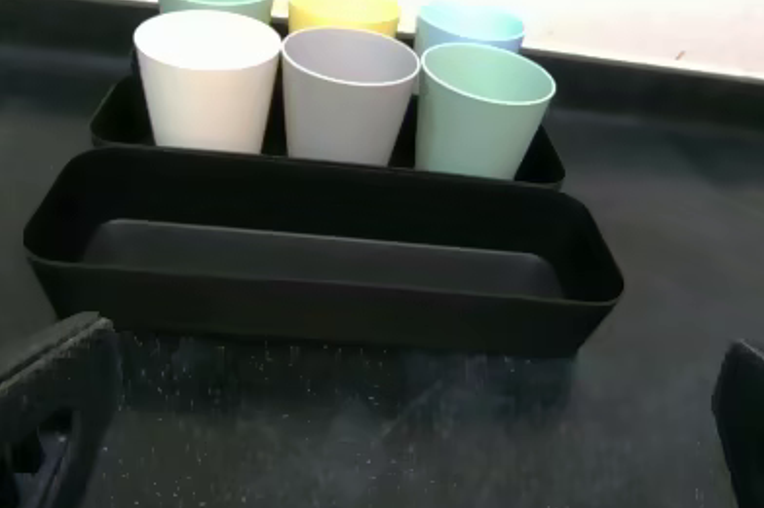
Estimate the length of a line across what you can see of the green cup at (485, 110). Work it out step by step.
Real size ≈ 7.2 cm
Opposite edges: (420, 103), (542, 117)
Size in pixels = √((542 − 420)² + (117 − 103)²) = 123 px
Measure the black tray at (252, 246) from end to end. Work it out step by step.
Real size ≈ 28.3 cm
Opposite edges: (26, 230), (619, 272)
Size in pixels = √((619 − 26)² + (272 − 230)²) = 594 px
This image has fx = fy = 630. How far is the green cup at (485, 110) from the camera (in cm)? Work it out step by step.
Depth = focal length × real size / size in pixels = 630 × 7.2 / 123 = 36.9 cm
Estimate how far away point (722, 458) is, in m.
0.275
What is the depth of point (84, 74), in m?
0.484
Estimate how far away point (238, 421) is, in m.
0.256
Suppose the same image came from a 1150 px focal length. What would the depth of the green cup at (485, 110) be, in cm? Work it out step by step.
Depth = focal length × real size / size in pixels = 1150 × 7.2 / 123 = 67.3 cm
